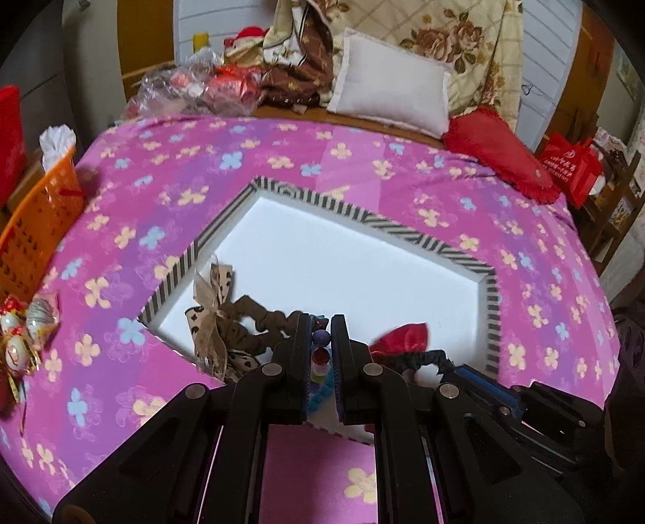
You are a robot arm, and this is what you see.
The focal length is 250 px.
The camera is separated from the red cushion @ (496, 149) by 20.7 inches.
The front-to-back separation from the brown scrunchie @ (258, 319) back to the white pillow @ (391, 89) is 16.1 inches.
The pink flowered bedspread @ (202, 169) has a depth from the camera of 14.5 inches.
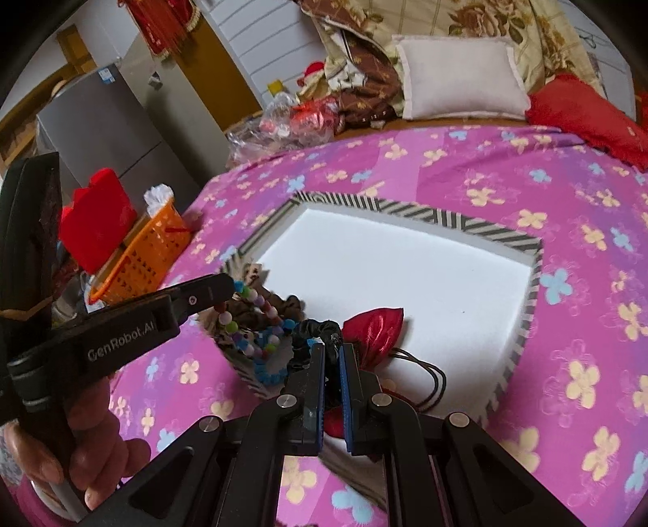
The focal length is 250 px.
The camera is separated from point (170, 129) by 47.4 inches.
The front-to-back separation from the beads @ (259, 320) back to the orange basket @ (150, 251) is 8.4 inches.
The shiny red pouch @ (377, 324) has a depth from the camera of 7.0 inches.
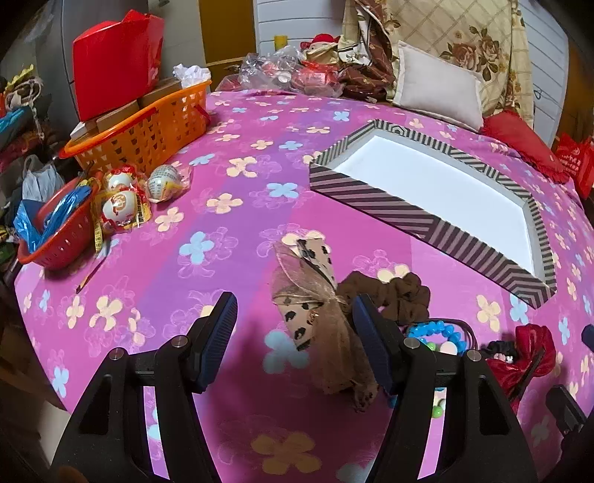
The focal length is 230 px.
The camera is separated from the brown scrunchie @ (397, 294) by 6.2 inches.
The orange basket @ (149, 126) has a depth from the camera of 11.2 inches.
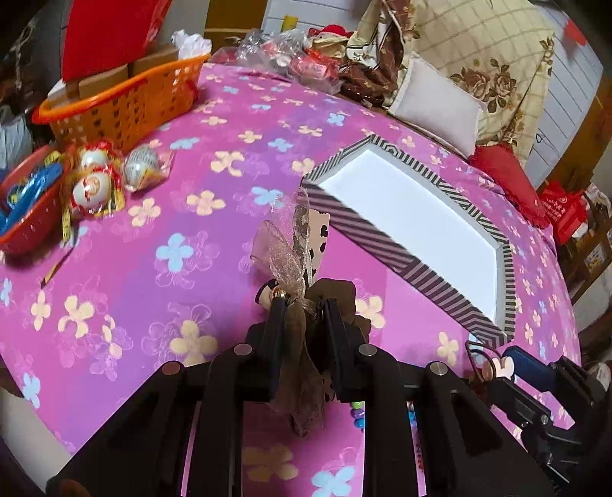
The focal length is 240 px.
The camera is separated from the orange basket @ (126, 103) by 8.1 inches.
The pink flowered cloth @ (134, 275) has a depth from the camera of 6.9 inches.
